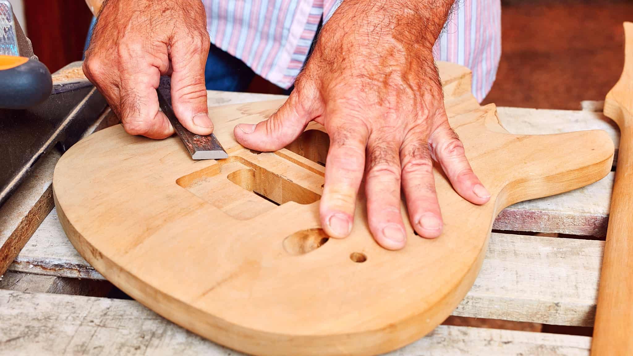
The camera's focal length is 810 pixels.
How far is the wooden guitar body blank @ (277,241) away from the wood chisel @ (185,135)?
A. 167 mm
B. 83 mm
A. 167 mm
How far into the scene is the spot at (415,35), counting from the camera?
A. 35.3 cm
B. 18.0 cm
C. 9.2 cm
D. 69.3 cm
D. 69.3 cm
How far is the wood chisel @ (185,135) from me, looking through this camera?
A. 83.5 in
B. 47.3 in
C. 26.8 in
C. 26.8 in
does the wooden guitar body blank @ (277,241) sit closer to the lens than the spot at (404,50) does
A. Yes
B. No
A. Yes
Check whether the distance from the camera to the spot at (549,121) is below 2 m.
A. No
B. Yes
B. Yes
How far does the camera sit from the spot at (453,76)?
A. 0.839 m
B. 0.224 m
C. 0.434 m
A. 0.839 m
